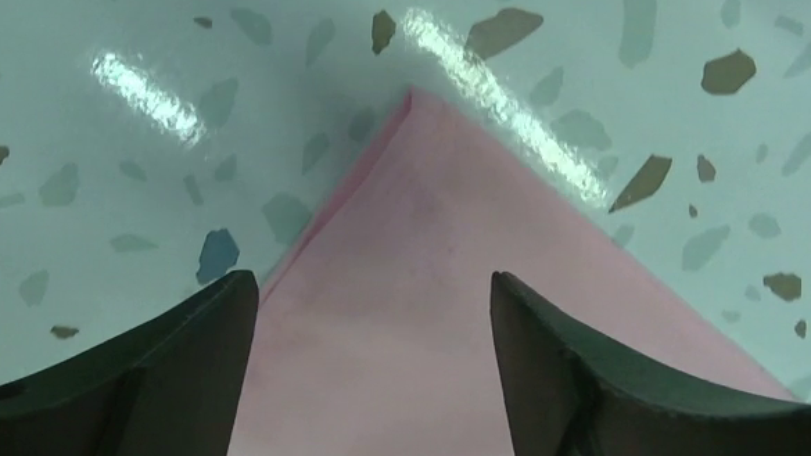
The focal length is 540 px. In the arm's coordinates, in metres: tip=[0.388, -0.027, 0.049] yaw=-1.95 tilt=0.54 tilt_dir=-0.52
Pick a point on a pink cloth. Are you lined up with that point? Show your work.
Pink cloth: at (372, 419)
Going straight down, the gripper lands at: (366, 233)
Error right in the image ≈ 0.002 m
Error up in the image ≈ -0.077 m
Image right, in the arm's axes = (cos(yaw), sin(yaw)) = (cos(-1.95), sin(-1.95)) = (-0.370, -0.929)
Image up, in the arm's axes = (-sin(yaw), cos(yaw)) = (0.929, -0.370)
Move = error right * image right + error up * image up = 0.002 * (-0.370, -0.929) + (-0.077) * (0.929, -0.370) = (-0.072, 0.027) m
Target = tip + move = (0.388, -0.027) + (-0.072, 0.027) = (0.316, 0.000) m
Length of the move = sqrt((-0.072)^2 + 0.027^2) = 0.077 m
Lined up (within 0.02 m)? 0.077 >= 0.02, so no
